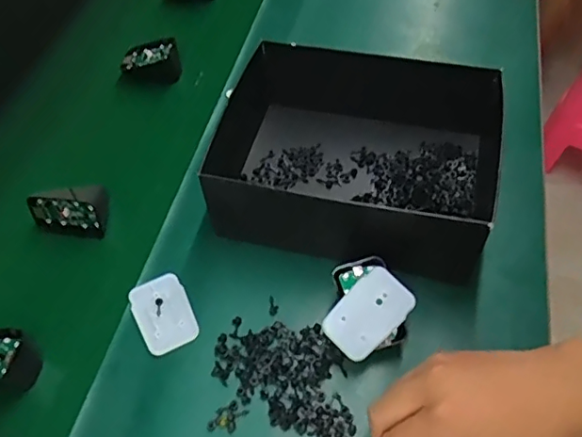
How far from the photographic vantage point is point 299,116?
1.943 feet

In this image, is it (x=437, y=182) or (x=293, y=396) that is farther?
(x=437, y=182)

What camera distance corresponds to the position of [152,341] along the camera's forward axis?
45.0 cm

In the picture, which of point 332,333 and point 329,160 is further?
point 329,160

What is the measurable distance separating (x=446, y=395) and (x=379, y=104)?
0.325 metres

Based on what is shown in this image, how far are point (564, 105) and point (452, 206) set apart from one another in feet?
3.409

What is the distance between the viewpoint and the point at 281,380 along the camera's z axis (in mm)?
425

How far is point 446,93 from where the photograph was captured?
0.531 m

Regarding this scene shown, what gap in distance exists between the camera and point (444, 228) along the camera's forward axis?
0.415m

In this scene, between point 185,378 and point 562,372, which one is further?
point 185,378

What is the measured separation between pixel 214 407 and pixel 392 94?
33.9cm

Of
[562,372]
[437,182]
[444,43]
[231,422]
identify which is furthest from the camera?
[444,43]

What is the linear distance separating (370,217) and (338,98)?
191 mm

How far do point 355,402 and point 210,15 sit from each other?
24.55 inches

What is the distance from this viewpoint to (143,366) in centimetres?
43.6

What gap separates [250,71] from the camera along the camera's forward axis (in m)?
0.573

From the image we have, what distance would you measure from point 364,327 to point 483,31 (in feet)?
1.420

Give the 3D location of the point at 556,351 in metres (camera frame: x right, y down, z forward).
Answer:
(0.172, 0.086, 0.359)

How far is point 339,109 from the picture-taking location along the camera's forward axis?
1.922 ft

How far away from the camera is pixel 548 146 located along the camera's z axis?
4.575 ft

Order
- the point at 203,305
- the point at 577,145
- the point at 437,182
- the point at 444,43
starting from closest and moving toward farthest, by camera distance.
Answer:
the point at 203,305 → the point at 437,182 → the point at 444,43 → the point at 577,145

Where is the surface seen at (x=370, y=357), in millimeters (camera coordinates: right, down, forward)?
(62, 109, 434)

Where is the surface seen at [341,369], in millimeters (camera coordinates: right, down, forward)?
(39, 118, 431)
